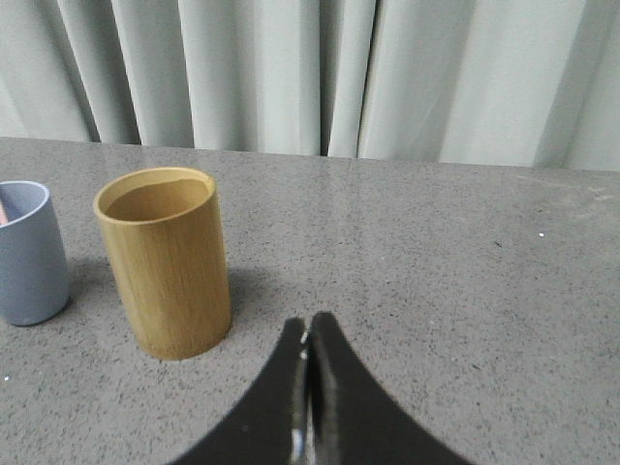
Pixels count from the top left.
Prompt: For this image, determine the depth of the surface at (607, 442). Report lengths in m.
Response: That's 0.311 m.

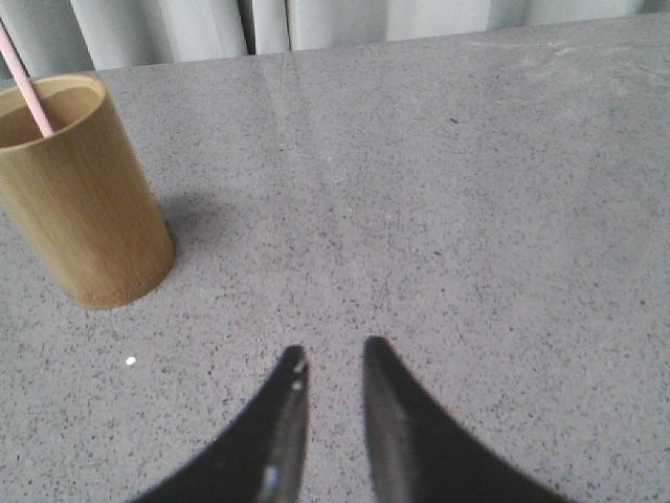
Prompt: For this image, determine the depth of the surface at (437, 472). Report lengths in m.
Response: That's 0.065 m.

